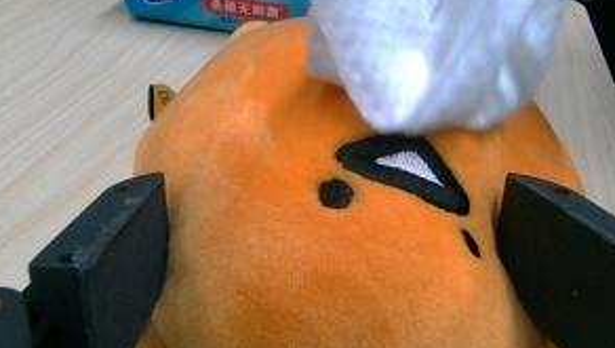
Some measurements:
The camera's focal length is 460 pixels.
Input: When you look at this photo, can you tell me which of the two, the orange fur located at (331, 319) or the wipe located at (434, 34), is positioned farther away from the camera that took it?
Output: the wipe
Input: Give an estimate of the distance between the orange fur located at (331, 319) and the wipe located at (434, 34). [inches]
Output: ~2.8 in
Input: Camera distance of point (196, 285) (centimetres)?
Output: ~8.4 cm
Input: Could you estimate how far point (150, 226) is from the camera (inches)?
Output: ~3.2 in
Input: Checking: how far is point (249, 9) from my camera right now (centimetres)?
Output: ~30.3 cm
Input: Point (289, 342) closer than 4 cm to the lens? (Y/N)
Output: N
